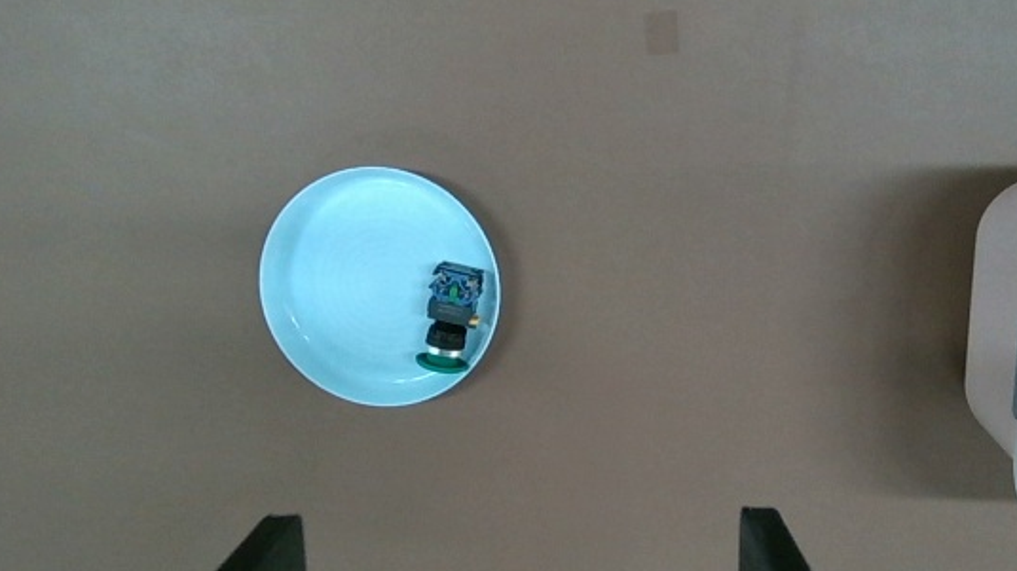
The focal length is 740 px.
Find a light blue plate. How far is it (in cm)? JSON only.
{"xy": [353, 247], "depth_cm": 56.6}
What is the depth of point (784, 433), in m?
0.566
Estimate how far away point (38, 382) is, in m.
0.603
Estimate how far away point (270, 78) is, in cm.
55.1
